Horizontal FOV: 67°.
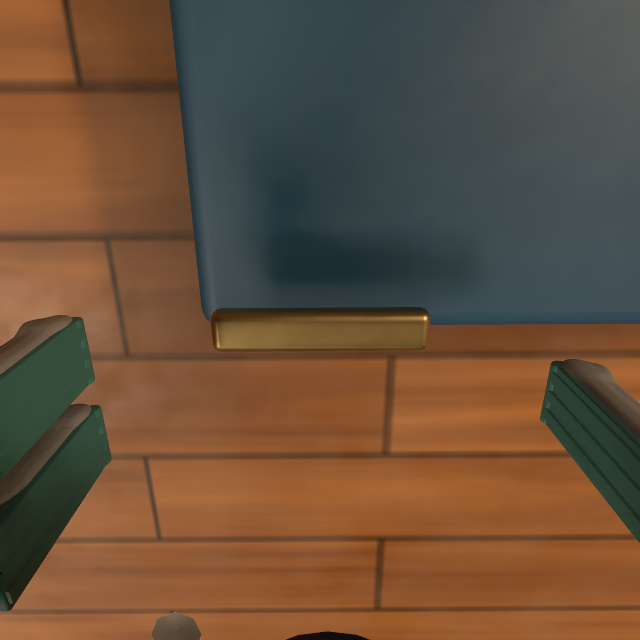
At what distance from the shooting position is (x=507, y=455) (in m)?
0.262

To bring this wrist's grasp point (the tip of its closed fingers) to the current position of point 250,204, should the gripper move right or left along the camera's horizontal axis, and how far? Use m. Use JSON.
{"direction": "left", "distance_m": 0.024}

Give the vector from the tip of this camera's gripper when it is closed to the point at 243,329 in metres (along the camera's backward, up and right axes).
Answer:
(-0.020, 0.016, -0.024)

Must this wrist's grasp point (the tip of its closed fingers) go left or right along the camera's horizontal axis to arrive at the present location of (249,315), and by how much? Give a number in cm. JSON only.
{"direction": "left", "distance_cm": 2.2}

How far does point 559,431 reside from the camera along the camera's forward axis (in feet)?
0.402

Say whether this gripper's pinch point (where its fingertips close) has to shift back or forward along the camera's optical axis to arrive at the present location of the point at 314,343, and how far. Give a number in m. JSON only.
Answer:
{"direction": "forward", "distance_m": 0.022}

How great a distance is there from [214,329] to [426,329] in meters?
0.067

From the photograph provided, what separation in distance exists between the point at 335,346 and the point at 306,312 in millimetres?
14

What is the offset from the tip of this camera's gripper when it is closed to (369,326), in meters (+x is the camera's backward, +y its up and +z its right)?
(-0.020, 0.017, 0.015)

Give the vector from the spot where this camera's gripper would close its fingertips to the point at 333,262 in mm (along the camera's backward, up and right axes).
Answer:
(-37, 39, 4)

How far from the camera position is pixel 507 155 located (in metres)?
0.155

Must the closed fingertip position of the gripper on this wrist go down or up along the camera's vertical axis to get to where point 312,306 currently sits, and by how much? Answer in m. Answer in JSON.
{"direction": "up", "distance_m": 0.024}

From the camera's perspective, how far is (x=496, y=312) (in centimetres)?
17.6

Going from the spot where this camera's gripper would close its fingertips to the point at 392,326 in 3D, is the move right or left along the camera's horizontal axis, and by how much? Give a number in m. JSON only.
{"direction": "right", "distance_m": 0.022}

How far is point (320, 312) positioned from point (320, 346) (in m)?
0.011

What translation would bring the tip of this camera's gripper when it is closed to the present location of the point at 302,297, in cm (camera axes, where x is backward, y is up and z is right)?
(-4.2, 2.7, -0.7)

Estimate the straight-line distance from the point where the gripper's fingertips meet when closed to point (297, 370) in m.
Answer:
0.111

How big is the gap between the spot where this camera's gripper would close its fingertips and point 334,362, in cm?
10.8

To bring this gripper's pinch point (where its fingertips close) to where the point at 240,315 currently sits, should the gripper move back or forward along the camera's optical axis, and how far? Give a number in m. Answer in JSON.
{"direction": "forward", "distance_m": 0.020}

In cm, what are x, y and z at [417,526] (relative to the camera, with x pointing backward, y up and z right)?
(-28.1, -12.0, 5.7)
